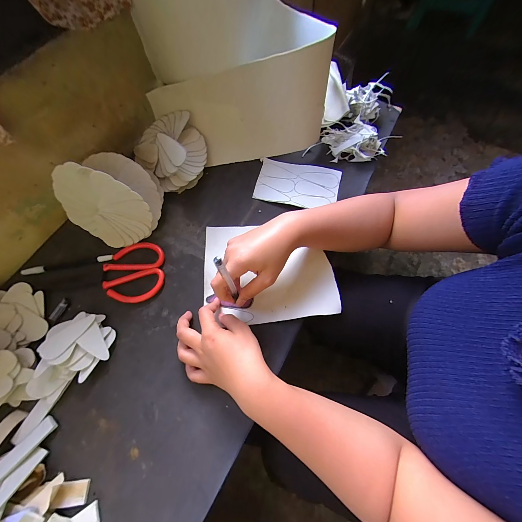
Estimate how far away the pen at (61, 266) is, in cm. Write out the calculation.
Edges: (19, 273), (112, 257)
Real span parallel to the image plane ~ 15.7 cm
Span in pixels = sqrt((112 - 19)**2 + (273 - 257)**2) = 94 px
Focal length ~ 230 px
Depth = focal length * real span / span in pixels = 230 * 15.7 / 94 = 38.4 cm
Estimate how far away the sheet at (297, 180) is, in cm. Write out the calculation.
Edges: (257, 178), (338, 192)
Real span parallel to the image plane ~ 15.2 cm
Span in pixels = sqrt((338 - 257)**2 + (192 - 178)**2) = 82 px
Depth = focal length * real span / span in pixels = 230 * 15.2 / 82 = 42.6 cm
